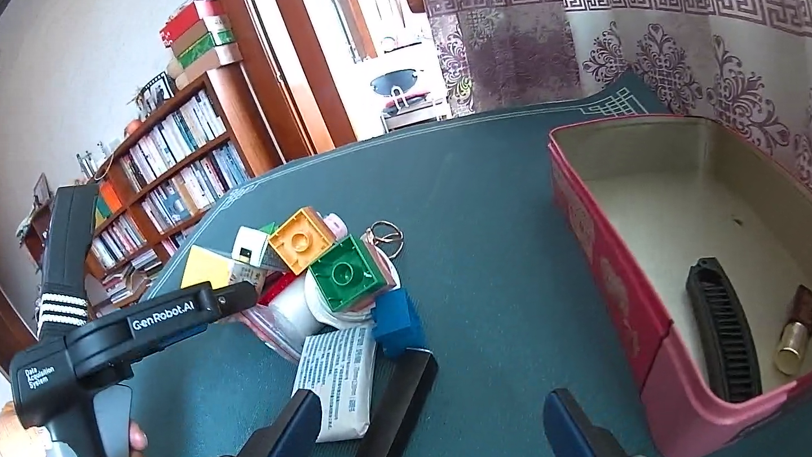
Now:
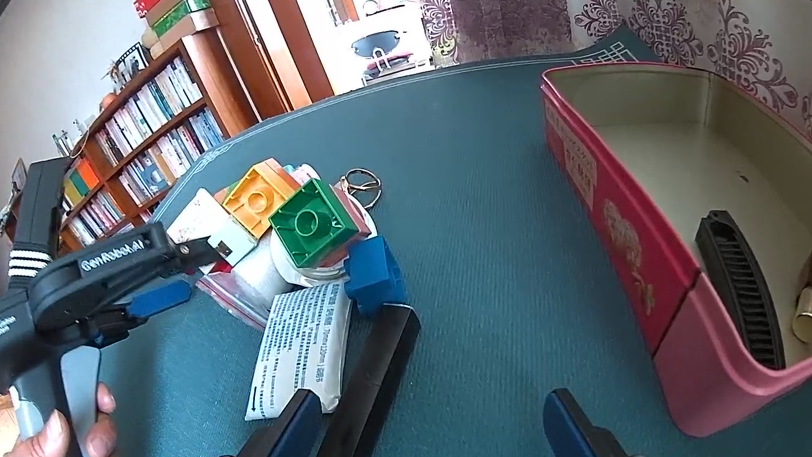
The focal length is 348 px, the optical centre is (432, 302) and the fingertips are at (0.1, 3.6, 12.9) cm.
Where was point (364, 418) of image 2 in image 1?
[389, 444]
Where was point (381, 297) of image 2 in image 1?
[404, 341]
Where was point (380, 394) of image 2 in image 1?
[403, 423]
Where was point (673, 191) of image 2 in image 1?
[669, 240]
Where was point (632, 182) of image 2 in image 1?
[620, 241]
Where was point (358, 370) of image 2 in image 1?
[383, 404]
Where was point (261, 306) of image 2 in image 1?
[295, 340]
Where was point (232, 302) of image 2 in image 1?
[268, 334]
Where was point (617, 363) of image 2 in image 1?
[609, 400]
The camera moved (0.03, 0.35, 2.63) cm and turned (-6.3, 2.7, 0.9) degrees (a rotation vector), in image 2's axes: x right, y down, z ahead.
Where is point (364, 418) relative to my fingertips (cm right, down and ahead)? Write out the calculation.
Same point in image 1: (389, 444)
Lens distortion: too large to triangulate
Depth ≈ 13.7 cm
Right of the camera ≈ -2.8 cm
Down from the camera ≈ 4.8 cm
Offset = (right, down, depth) - fingertips = (-2.8, 4.8, 13.7) - (0.1, 3.6, 12.9) = (-2.9, 1.2, 0.8) cm
Between the fingers? maybe
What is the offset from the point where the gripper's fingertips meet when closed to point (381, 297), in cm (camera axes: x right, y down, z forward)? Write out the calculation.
Same point in image 1: (404, 341)
Lens distortion: small
Corrected for the turn = (404, 341) rotated by (6.3, -2.7, -0.9) degrees = (388, 303)
Disparity in x = 388 - 381 = 7 px, too small to triangulate
Depth ≈ 16.6 cm
Right of the camera = (x - centre x) * depth / focal length = (381 - 432) * 16.6 / 348 = -2.4 cm
Down from the camera = (y - centre y) * depth / focal length = (297 - 302) * 16.6 / 348 = -0.2 cm
Offset = (right, down, depth) - fingertips = (-2.4, -0.2, 16.6) - (0.1, 3.6, 12.9) = (-2.5, -3.8, 3.7) cm
Between the fingers? no
